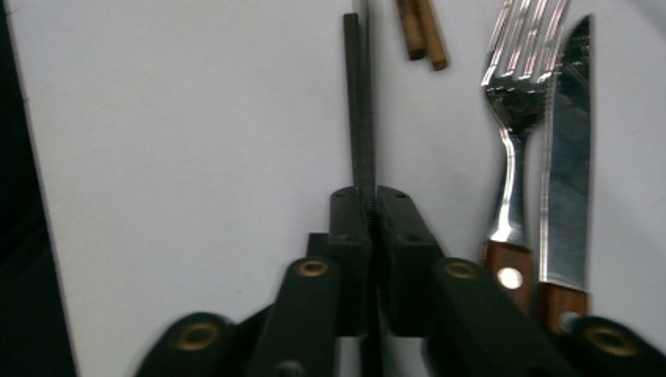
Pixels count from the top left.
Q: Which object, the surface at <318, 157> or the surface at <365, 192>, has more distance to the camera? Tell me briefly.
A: The surface at <318, 157> is more distant.
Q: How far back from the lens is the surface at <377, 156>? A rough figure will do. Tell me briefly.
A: Depth: 0.12 m.
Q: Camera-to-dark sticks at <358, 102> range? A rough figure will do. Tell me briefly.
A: 0.13 m or so.
